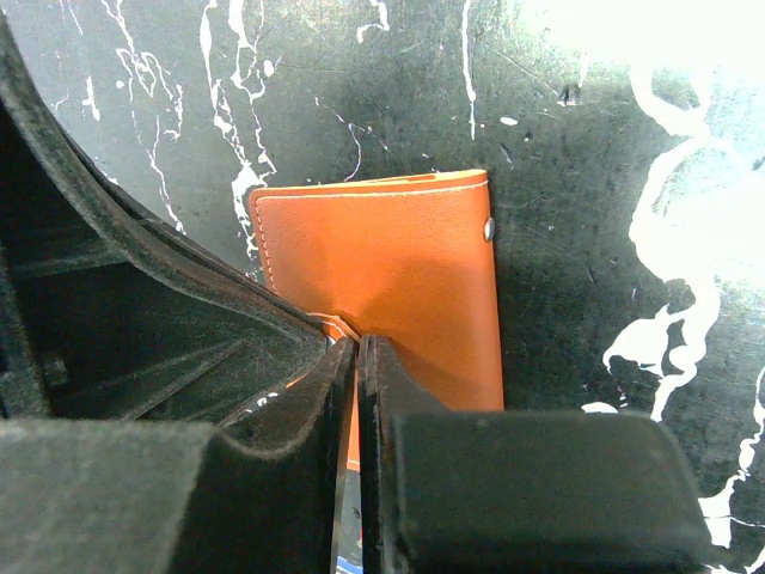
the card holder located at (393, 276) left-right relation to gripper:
right
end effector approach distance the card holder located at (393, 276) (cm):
1.0
